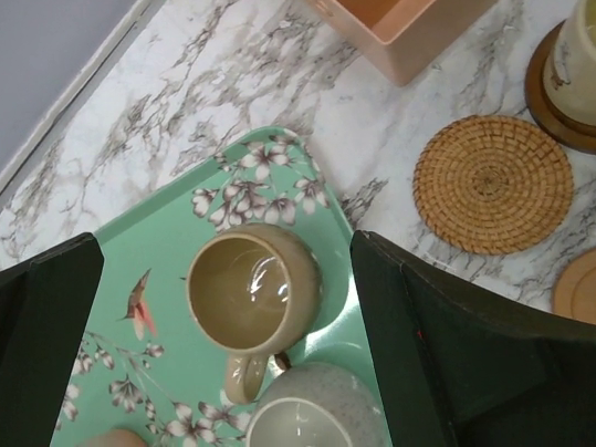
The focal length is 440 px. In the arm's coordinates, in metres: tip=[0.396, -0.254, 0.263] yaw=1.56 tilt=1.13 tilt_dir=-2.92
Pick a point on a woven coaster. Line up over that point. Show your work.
Woven coaster: at (493, 184)
Spot straight below the gripper: (363, 259)
Offset right in the picture ≈ 0.102 m
Offset up in the picture ≈ 0.053 m
Picture right, in the arm's axes = (cos(yaw), sin(yaw)) = (cos(1.56), sin(1.56)) = (0.011, 1.000)
Picture up, in the arm's axes = (-sin(yaw), cos(yaw)) = (-1.000, 0.011)
Move = offset right · picture right + offset up · picture up = 0.102 · (0.011, 1.000) + 0.053 · (-1.000, 0.011) = (-0.052, 0.103) m
Goal = tip + move = (0.396, -0.254) + (-0.052, 0.103) = (0.344, -0.151) m
Length of the move = √((-0.052)² + 0.103²) = 0.115 m
Already lined up (within 0.02 m)? 0.115 ≥ 0.02, so no
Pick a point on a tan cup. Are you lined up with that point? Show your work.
Tan cup: at (253, 283)
Spot straight below the gripper: (363, 259)
Offset right in the picture ≈ -0.093 m
Offset up in the picture ≈ -0.019 m
Picture right, in the arm's axes = (cos(yaw), sin(yaw)) = (cos(1.56), sin(1.56)) = (0.011, 1.000)
Picture up, in the arm's axes = (-sin(yaw), cos(yaw)) = (-1.000, 0.011)
Move = offset right · picture right + offset up · picture up = -0.093 · (0.011, 1.000) + (-0.019) · (-1.000, 0.011) = (0.018, -0.093) m
Goal = tip + move = (0.396, -0.254) + (0.018, -0.093) = (0.414, -0.347) m
Length of the move = √(0.018² + (-0.093)²) = 0.095 m
Lined up (within 0.02 m)? 0.095 ≥ 0.02, so no
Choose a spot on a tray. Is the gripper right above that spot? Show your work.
Tray: at (147, 377)
Spot straight below the gripper: (363, 259)
Offset right in the picture ≈ -0.222 m
Offset up in the picture ≈ -0.113 m
Picture right, in the arm's axes = (cos(yaw), sin(yaw)) = (cos(1.56), sin(1.56)) = (0.011, 1.000)
Picture up, in the arm's axes = (-sin(yaw), cos(yaw)) = (-1.000, 0.011)
Move = offset right · picture right + offset up · picture up = -0.222 · (0.011, 1.000) + (-0.113) · (-1.000, 0.011) = (0.111, -0.223) m
Goal = tip + move = (0.396, -0.254) + (0.111, -0.223) = (0.507, -0.477) m
Length of the move = √(0.111² + (-0.223)²) = 0.249 m
Lined up (within 0.02 m)? 0.249 ≥ 0.02, so no
